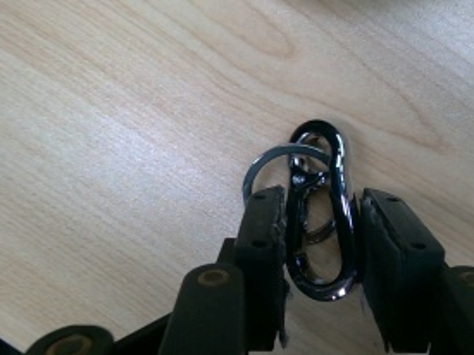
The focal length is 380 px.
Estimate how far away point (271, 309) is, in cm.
7.3
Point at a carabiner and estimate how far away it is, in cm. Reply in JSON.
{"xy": [326, 292], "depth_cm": 9.0}
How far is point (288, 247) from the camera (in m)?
0.092
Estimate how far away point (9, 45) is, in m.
0.116
